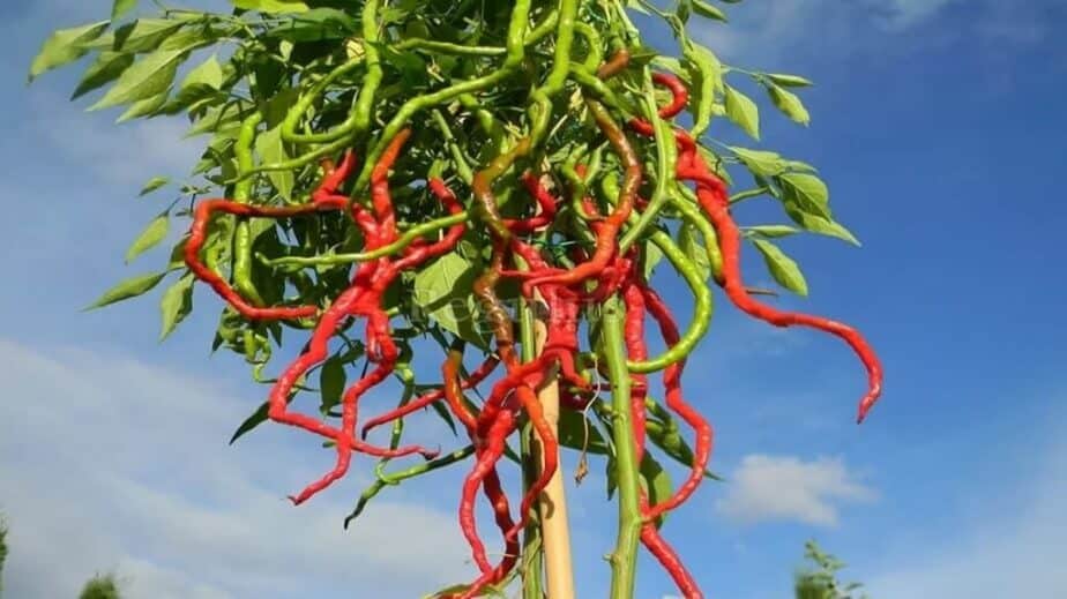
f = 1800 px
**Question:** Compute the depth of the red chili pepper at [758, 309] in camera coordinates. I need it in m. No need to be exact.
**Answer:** 1.10 m

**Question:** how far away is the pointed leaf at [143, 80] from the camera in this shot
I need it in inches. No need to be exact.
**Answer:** 49 in

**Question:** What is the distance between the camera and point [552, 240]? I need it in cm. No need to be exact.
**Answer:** 122 cm

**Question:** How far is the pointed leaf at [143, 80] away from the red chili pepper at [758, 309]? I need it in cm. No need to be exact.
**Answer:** 46 cm

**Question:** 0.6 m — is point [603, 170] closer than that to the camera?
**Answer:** no

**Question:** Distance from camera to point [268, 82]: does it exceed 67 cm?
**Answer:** yes

